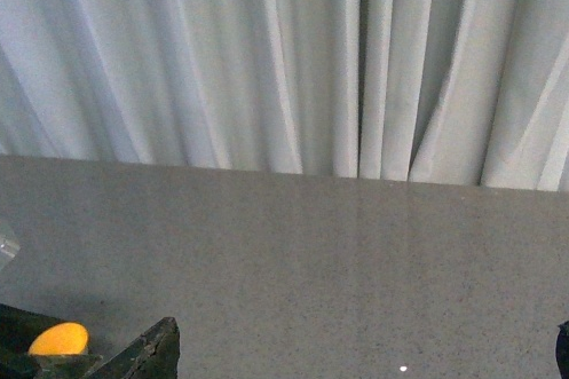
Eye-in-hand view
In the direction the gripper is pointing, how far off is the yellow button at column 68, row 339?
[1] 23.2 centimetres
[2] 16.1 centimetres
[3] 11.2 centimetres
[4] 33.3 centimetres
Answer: [2]
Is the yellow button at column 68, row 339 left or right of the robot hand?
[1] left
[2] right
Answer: [1]
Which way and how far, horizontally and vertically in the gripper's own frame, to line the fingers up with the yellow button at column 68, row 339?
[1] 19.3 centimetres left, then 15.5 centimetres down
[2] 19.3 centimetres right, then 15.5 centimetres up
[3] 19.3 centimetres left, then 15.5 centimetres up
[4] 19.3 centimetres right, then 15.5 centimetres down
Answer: [1]
